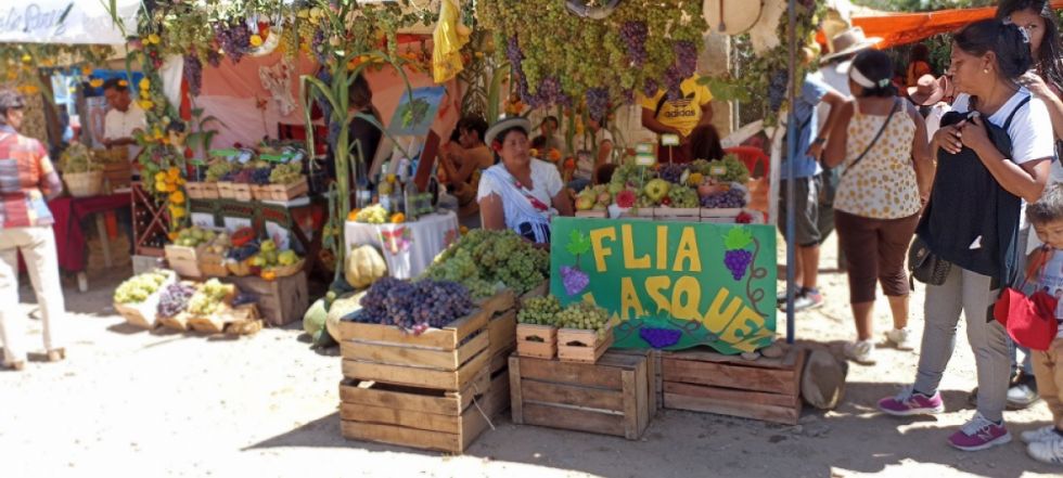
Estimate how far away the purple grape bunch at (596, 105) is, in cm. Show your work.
Edge pixels: (597, 87), (597, 119)
True size ≈ 22.7 cm
Size in the image = 119 - 87 = 32 px
Focal length ≈ 780 px
Distance = focal length × true size / size in the image = 780 × 22.7 / 32 = 553.3 cm
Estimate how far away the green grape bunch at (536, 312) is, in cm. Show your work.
Edge pixels: (518, 310), (561, 310)
True size ≈ 23.8 cm
Size in the image = 561 - 518 = 43 px
Distance = focal length × true size / size in the image = 780 × 23.8 / 43 = 431.7 cm
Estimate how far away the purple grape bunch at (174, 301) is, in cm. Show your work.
Edge pixels: (184, 281), (165, 317)
True size ≈ 35.8 cm
Size in the image = √((184 - 165)² + (317 - 281)²) = 41 px
Distance = focal length × true size / size in the image = 780 × 35.8 / 41 = 681.1 cm
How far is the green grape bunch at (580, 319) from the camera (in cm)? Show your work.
Edge pixels: (557, 314), (610, 320)
True size ≈ 28.9 cm
Size in the image = √((610 - 557)² + (320 - 314)²) = 53 px
Distance = focal length × true size / size in the image = 780 × 28.9 / 53 = 425.3 cm
